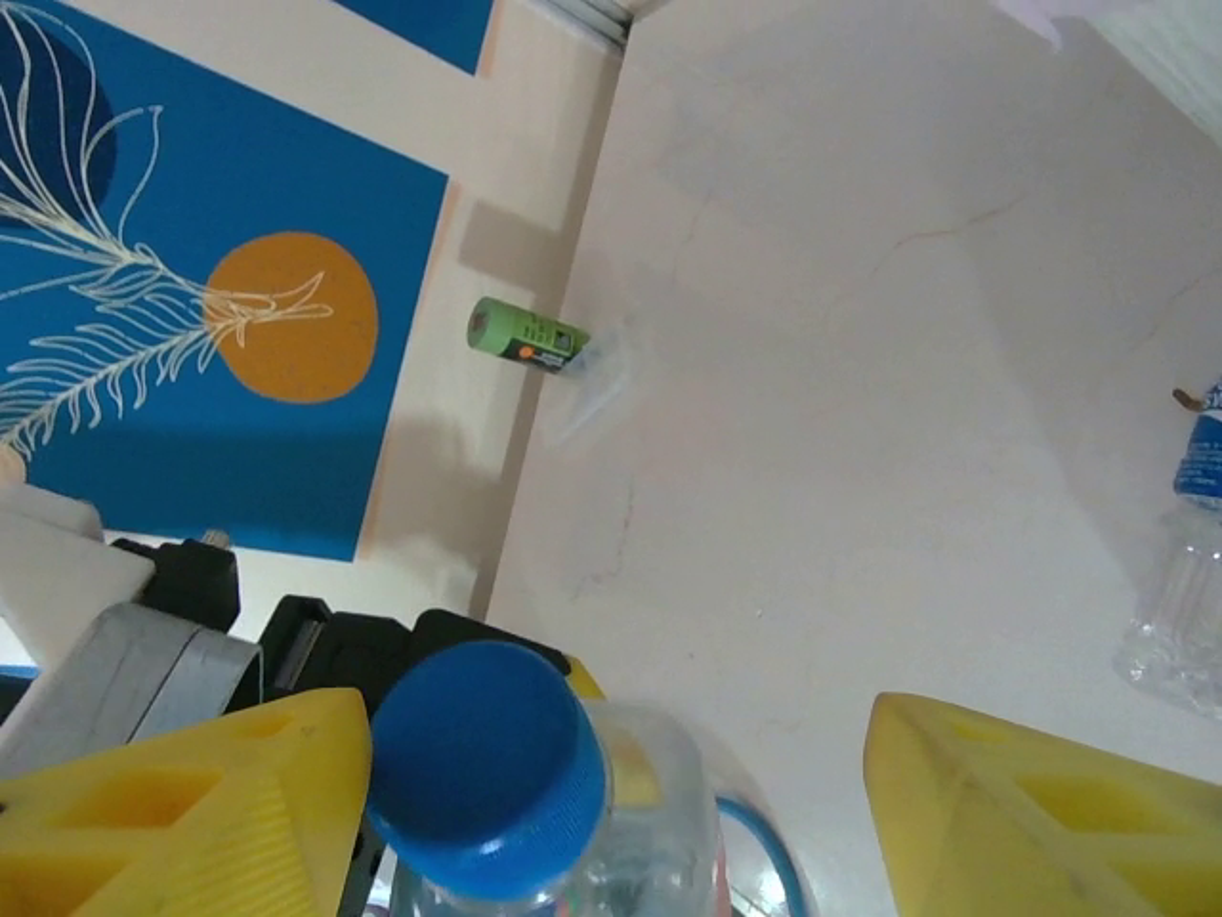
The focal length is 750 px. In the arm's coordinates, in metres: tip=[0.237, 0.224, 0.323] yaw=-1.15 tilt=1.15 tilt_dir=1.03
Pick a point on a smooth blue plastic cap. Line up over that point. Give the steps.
Smooth blue plastic cap: at (489, 765)
Where the gripper would land: right of the image
Gap right in the image ≈ -0.013 m
Gap up in the image ≈ -0.004 m
Image right, in the arm's axes = (cos(yaw), sin(yaw)) = (cos(-1.15), sin(-1.15)) = (0.408, -0.913)
Image up, in the arm's axes = (-sin(yaw), cos(yaw)) = (0.913, 0.408)
Move = gap right × image right + gap up × image up = -0.013 × (0.408, -0.913) + (-0.004) × (0.913, 0.408) = (-0.009, 0.010) m
New position = tip + move = (0.237, 0.224) + (-0.009, 0.010) = (0.228, 0.234) m
Length of the move = √((-0.009)² + 0.010²) = 0.013 m
Lined up already (within 0.02 m)? 0.013 < 0.02, so yes
